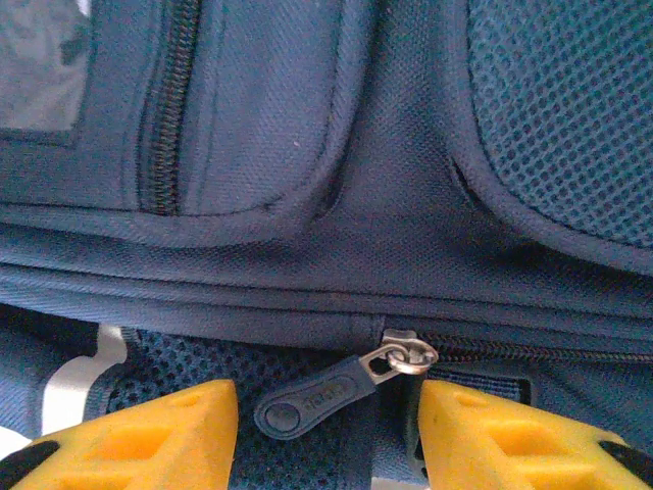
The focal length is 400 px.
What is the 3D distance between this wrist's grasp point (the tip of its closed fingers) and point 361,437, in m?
0.014

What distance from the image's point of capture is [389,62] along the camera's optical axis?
8.1cm

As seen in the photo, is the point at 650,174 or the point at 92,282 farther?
the point at 92,282

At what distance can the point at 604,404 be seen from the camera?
96 mm

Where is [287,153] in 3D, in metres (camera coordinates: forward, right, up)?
(0.081, -0.008, 0.019)

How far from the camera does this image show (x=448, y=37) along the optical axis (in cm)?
7.1

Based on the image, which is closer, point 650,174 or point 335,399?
point 650,174

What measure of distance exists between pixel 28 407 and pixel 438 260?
105 mm

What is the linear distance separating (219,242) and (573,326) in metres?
0.081

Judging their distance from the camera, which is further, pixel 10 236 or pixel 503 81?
pixel 10 236

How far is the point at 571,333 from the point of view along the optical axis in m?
0.091

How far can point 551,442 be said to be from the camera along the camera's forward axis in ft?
0.221

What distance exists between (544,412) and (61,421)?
10.7cm

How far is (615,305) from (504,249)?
2.7 centimetres

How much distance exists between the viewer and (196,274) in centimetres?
9.2

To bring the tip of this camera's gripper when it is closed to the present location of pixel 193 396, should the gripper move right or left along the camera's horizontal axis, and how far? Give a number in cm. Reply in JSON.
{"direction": "left", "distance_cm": 2.8}

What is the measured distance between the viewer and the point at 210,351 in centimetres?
10.0

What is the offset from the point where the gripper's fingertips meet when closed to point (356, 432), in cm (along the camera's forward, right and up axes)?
(0.4, 0.7, -0.9)

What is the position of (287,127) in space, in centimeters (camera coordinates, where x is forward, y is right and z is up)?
(8.1, -0.8, 2.5)

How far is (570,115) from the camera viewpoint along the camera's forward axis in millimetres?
72

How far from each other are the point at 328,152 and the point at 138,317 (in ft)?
0.204

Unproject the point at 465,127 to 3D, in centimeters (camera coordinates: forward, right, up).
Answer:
(7.2, 2.5, 2.2)

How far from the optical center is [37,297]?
102 mm

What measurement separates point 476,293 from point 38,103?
0.111m
